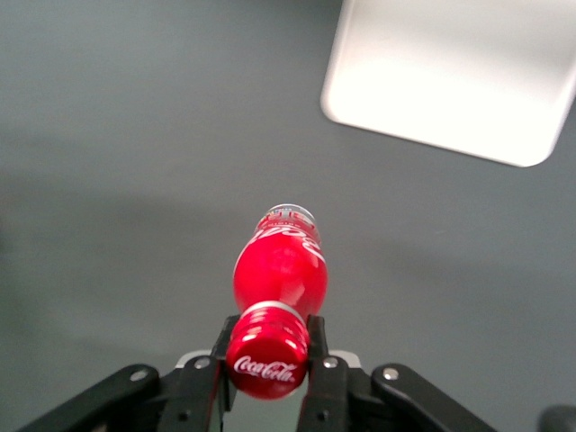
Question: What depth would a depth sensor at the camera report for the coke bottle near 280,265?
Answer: About 0.161 m

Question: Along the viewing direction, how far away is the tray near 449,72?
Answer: About 0.545 m

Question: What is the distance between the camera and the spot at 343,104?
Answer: About 0.558 m

